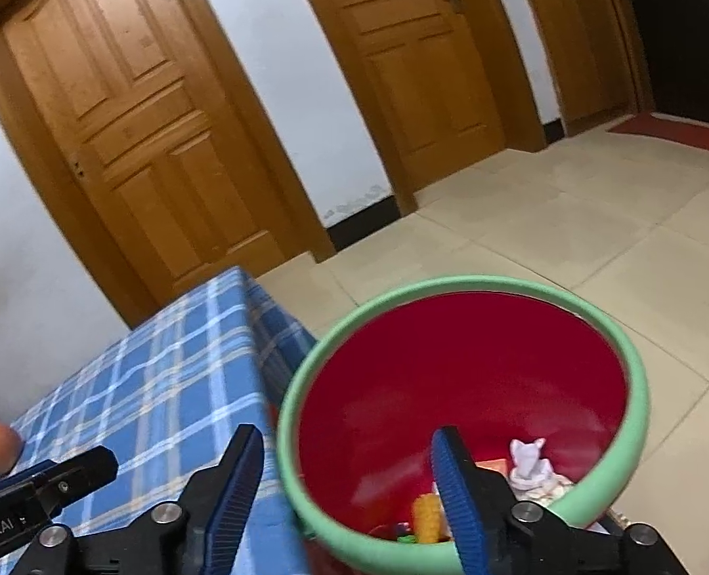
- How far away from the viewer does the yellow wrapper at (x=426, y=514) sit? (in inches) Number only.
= 14.2
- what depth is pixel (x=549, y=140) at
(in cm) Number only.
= 200.1
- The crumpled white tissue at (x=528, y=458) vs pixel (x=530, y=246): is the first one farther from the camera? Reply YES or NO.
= NO.
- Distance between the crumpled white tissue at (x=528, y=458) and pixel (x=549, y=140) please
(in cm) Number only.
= 214.6
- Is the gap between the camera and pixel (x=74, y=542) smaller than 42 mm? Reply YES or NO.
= NO.
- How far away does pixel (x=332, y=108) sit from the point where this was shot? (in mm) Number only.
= 1572
